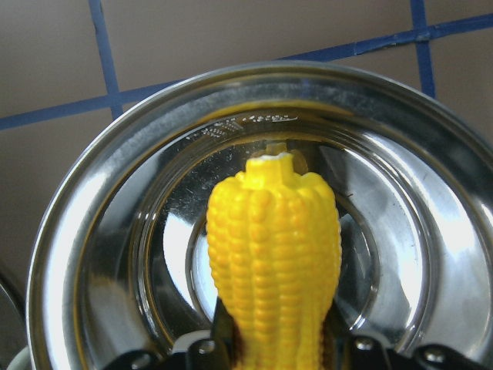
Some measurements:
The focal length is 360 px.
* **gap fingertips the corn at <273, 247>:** 52 mm
